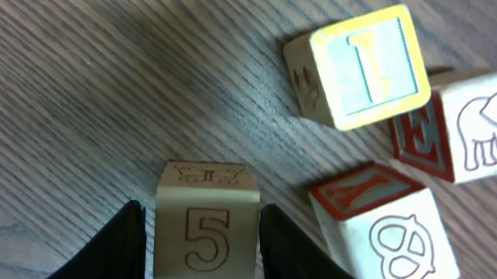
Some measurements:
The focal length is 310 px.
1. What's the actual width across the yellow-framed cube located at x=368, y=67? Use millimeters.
39
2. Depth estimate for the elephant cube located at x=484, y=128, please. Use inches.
3.5
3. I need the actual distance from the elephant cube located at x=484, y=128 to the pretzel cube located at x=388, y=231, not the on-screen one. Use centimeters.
4.1
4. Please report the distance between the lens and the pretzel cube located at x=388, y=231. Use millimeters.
91
